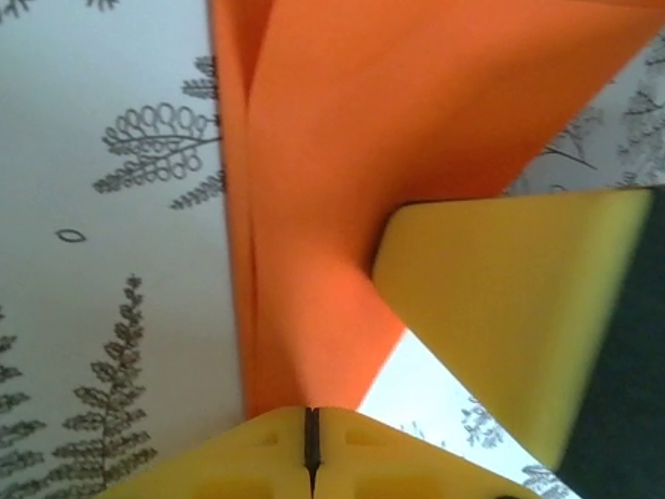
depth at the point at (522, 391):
7.3 cm.
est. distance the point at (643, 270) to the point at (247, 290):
5.1 cm.
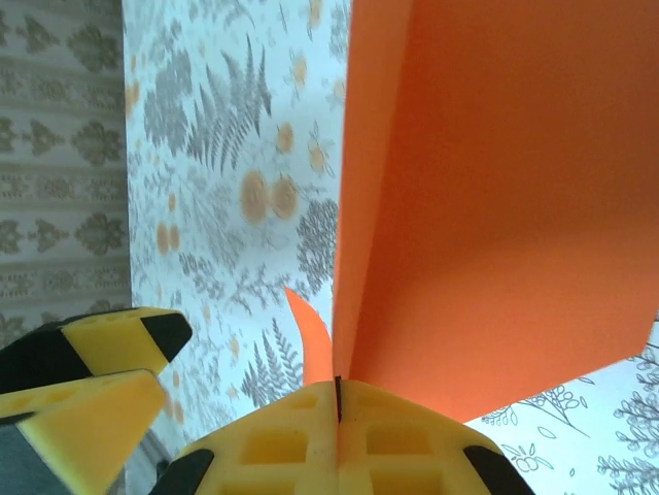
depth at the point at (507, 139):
11.2 cm.
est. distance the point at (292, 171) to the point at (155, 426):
45.3 cm.
